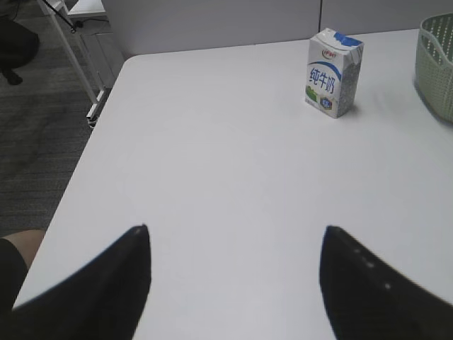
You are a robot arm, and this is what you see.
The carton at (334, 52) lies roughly 14.4 inches from the fingertips.
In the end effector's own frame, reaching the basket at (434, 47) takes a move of 10.1 inches right, 1.7 inches up and 14.3 inches forward.
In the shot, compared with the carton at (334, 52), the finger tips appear lower.
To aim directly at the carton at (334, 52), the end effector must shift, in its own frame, up.
